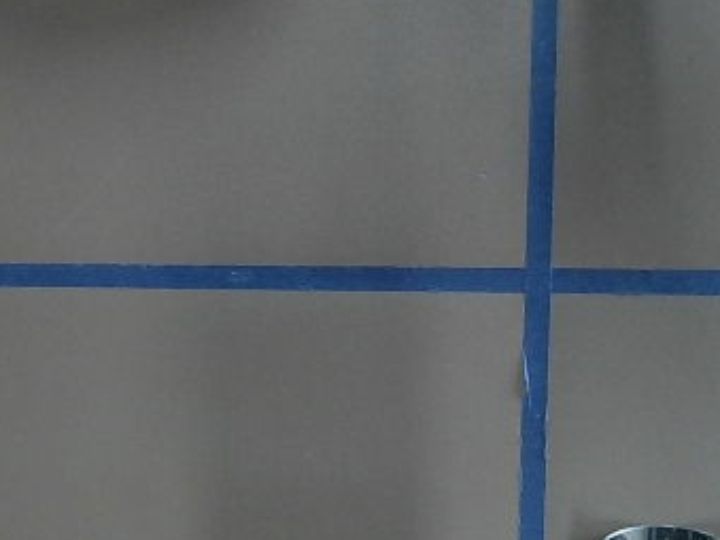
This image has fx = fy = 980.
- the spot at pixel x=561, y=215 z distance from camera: 387mm
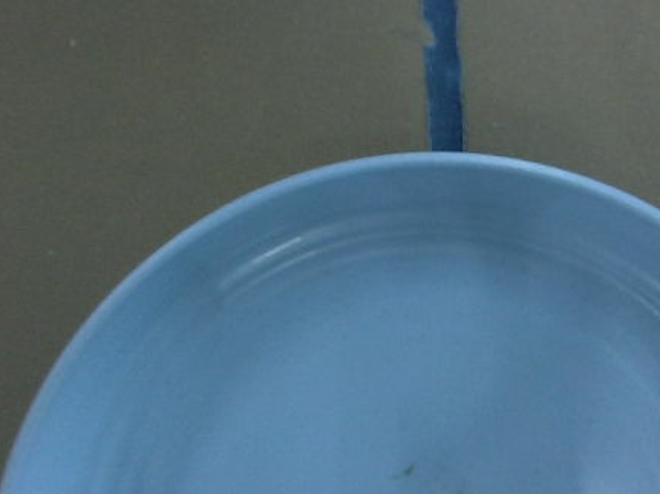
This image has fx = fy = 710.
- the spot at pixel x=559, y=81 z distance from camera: 180mm
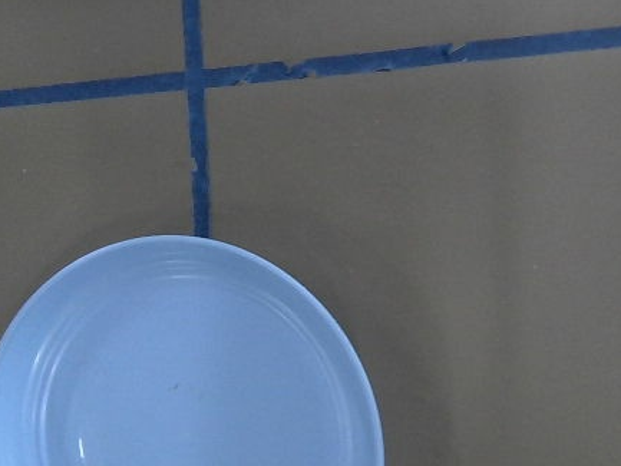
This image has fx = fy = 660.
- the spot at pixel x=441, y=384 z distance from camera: 317mm
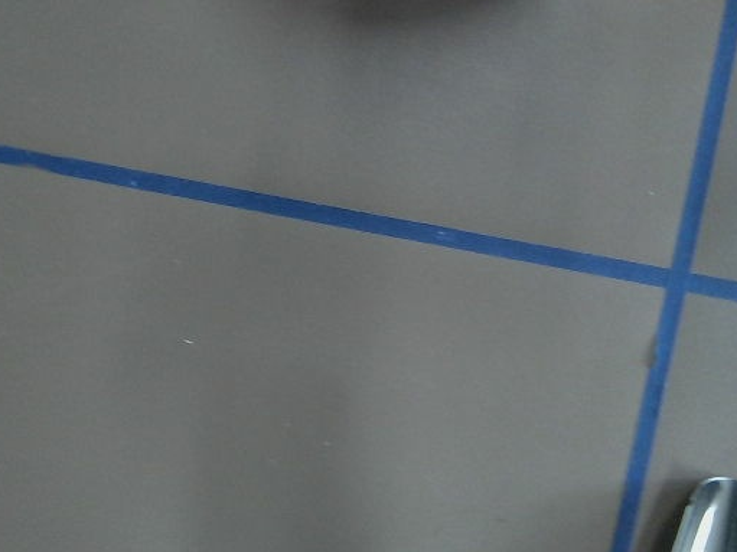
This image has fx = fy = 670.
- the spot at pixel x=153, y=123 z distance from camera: 353mm
